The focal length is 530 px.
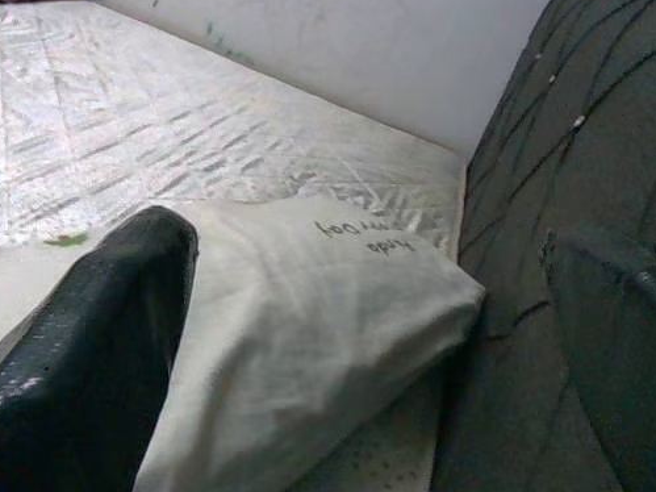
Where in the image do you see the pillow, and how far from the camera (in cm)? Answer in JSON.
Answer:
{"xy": [300, 313], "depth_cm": 49.7}

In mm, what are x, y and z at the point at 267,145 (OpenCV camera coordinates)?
(-133, -222, 1167)

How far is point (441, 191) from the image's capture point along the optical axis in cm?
125.1

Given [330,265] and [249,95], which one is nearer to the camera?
[330,265]

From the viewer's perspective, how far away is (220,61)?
60.10 inches

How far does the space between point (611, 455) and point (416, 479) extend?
55.0cm

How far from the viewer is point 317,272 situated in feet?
1.799

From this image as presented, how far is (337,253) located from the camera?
1.935ft

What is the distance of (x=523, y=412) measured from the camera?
0.432 metres

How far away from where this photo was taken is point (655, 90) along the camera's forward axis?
45.2 cm

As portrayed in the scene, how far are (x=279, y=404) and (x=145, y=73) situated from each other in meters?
1.077

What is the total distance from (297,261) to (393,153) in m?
0.869

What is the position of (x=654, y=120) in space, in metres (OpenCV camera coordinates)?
(0.265, -0.102, 0.428)

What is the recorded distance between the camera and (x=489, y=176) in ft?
3.394

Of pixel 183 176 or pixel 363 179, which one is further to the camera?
pixel 363 179

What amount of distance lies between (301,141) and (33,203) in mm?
630

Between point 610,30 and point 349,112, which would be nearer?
point 610,30

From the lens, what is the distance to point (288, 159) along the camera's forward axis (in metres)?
1.143
